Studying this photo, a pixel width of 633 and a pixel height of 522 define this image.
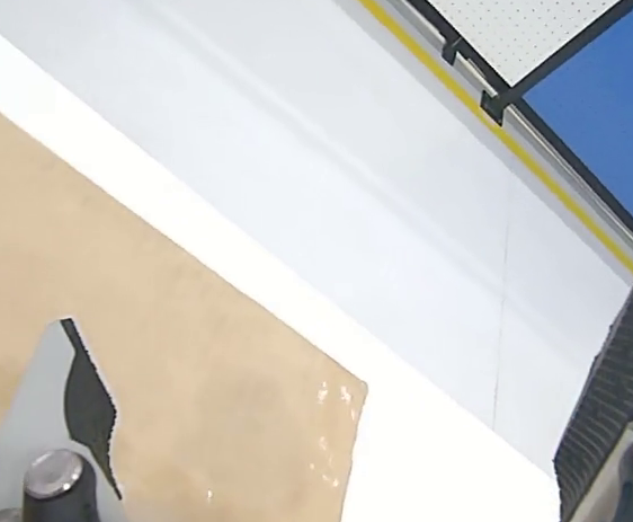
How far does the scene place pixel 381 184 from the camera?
1.579 m

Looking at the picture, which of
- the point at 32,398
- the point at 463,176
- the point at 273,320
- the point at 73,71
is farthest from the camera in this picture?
the point at 463,176

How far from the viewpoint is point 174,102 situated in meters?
1.269

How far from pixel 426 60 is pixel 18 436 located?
2.135m

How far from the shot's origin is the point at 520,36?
80.53 inches

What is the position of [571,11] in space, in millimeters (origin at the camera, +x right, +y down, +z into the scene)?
(922, -899, 1922)

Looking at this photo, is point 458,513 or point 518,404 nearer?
point 458,513

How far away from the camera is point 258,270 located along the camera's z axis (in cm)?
46.9

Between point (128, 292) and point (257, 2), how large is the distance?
157.5 cm

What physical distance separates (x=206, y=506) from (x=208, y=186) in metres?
1.083

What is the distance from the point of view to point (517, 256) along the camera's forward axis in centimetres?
184.2

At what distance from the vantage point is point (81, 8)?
1.226 m

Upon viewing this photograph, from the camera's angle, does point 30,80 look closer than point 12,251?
No

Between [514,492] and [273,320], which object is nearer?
[273,320]

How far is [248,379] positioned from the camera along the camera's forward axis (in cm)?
22.5

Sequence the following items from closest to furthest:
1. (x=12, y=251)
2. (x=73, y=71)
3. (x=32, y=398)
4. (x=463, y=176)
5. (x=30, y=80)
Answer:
1. (x=32, y=398)
2. (x=12, y=251)
3. (x=30, y=80)
4. (x=73, y=71)
5. (x=463, y=176)

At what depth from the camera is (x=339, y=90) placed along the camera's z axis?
165.1 cm

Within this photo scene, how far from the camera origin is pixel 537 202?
2.070 m

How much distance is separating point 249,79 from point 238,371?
52.29 inches

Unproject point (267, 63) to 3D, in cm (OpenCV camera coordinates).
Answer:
(-14.7, -51.8, 151.4)

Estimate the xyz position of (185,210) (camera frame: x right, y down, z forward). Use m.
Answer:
(-0.109, -0.034, 0.451)

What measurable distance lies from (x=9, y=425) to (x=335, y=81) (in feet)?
5.429

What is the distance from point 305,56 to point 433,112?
0.534 metres
